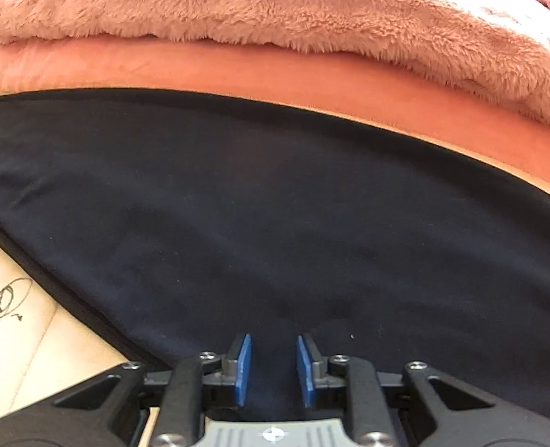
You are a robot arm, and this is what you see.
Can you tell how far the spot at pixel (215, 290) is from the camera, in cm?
approximately 18.6 cm
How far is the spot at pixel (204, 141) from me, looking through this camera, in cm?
approximately 26.1 cm
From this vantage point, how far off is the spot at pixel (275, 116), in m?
approximately 0.281 m
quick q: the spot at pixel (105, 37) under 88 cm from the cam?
yep
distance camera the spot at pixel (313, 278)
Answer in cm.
approximately 19.3 cm
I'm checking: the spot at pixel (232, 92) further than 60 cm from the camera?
nope
